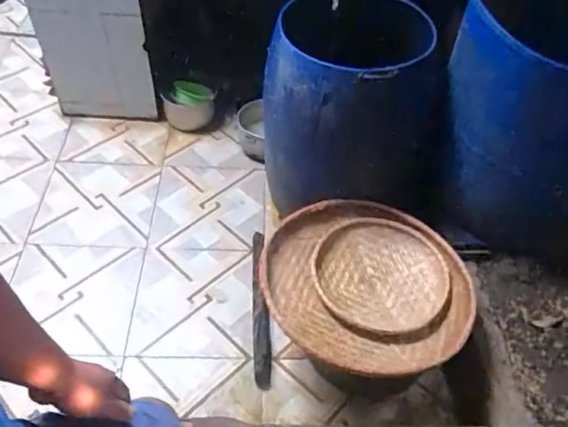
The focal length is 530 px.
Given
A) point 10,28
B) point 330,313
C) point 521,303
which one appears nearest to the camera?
point 330,313

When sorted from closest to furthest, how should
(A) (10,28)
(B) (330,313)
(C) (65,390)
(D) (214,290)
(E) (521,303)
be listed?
1. (C) (65,390)
2. (B) (330,313)
3. (E) (521,303)
4. (D) (214,290)
5. (A) (10,28)

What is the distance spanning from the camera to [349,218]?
5.012 ft

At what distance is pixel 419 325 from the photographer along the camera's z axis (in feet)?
4.408

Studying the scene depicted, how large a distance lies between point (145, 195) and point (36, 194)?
0.394m

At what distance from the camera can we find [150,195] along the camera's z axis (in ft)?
6.525

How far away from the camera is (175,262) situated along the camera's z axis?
5.949ft

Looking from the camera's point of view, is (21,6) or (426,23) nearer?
(426,23)

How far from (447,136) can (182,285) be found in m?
0.969

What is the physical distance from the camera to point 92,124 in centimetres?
215.5

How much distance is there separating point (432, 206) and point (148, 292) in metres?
0.950

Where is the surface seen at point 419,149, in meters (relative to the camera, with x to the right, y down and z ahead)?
(0.359, -0.171, 1.396)

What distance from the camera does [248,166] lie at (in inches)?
83.11

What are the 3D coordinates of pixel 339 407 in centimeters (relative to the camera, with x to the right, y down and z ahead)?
(15.9, 55.0, 149.0)

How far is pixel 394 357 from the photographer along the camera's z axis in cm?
127.5

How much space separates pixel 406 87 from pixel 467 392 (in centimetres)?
82.9

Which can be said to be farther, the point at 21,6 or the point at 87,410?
the point at 21,6

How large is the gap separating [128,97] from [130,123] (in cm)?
11.0

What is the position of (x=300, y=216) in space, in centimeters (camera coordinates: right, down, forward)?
(4.8, 1.0, 153.2)

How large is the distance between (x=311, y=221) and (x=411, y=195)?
0.994 ft

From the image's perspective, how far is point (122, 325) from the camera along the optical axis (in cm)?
163.0

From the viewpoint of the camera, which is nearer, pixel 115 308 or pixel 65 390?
pixel 65 390

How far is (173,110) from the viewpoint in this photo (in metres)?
2.126
